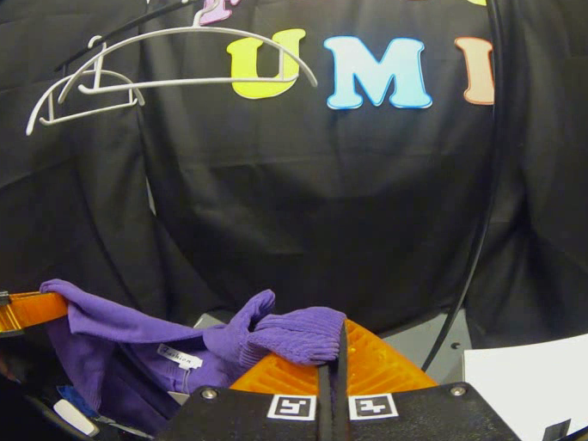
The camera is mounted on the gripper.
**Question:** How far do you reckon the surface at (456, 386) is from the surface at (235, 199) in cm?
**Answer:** Best guess: 98.5cm.

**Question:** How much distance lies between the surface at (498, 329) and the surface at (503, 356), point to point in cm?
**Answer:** I get 80.9cm.

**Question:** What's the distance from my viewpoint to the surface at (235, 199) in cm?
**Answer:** About 100.0cm.

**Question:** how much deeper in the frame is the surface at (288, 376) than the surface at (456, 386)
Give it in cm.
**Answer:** My estimate is 3.3cm.

